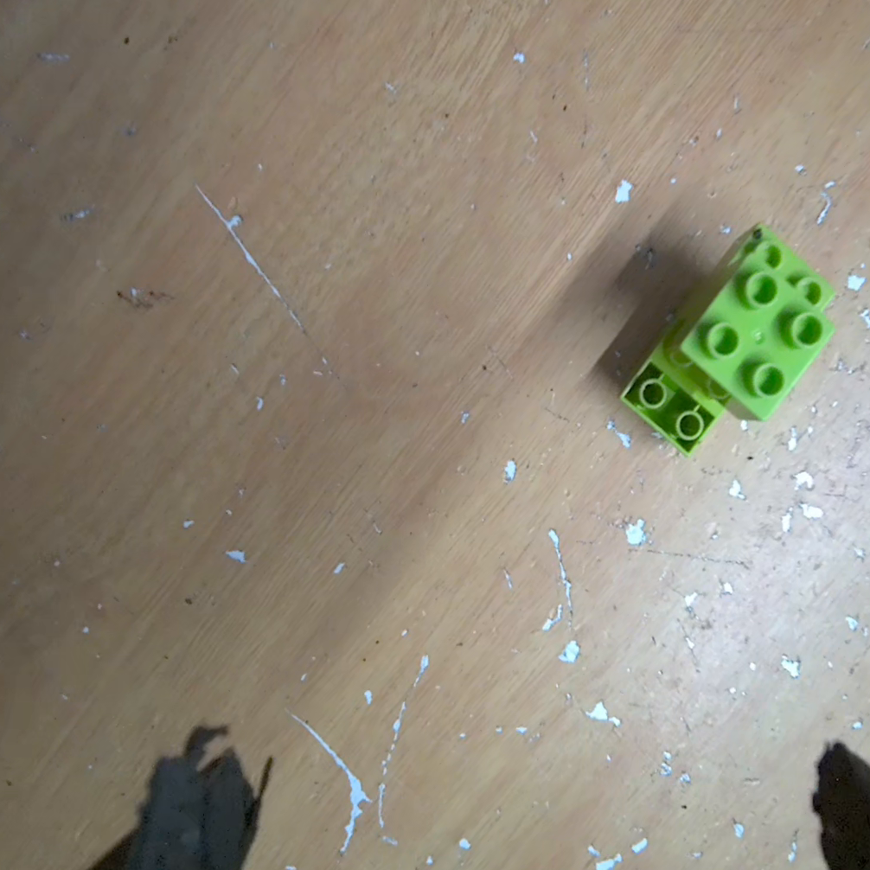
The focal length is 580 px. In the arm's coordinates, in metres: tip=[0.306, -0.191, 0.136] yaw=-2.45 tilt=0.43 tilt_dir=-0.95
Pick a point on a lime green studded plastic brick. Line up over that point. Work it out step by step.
Lime green studded plastic brick: at (672, 393)
Spot straight below the gripper: (512, 582)
Gap right in the image: about 0.057 m
Gap up in the image: about 0.066 m
Image right, in the arm's axes = (cos(yaw), sin(yaw)) = (cos(-2.45), sin(-2.45)) = (-0.770, -0.638)
Image up, in the arm's axes = (-sin(yaw), cos(yaw)) = (0.638, -0.770)
Move = gap right * image right + gap up * image up = 0.057 * (-0.770, -0.638) + 0.066 * (0.638, -0.770) = (-0.002, -0.087) m
New position = tip + move = (0.306, -0.191) + (-0.002, -0.087) = (0.304, -0.278) m
Distance to move = sqrt((-0.002)^2 + (-0.087)^2) = 0.087 m
Already lined up (within 0.02 m)? 0.087 >= 0.02, so no
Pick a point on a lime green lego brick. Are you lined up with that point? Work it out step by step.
Lime green lego brick: at (758, 332)
Spot straight below the gripper: (512, 582)
Gap right in the image: about 0.068 m
Gap up in the image: about 0.079 m
Image right, in the arm's axes = (cos(yaw), sin(yaw)) = (cos(-2.45), sin(-2.45)) = (-0.770, -0.638)
Image up, in the arm's axes = (-sin(yaw), cos(yaw)) = (0.638, -0.770)
Move = gap right * image right + gap up * image up = 0.068 * (-0.770, -0.638) + 0.079 * (0.638, -0.770) = (-0.002, -0.104) m
New position = tip + move = (0.306, -0.191) + (-0.002, -0.104) = (0.304, -0.295) m
Distance to move = sqrt((-0.002)^2 + (-0.104)^2) = 0.104 m
Lined up (within 0.02 m)? 0.104 >= 0.02, so no
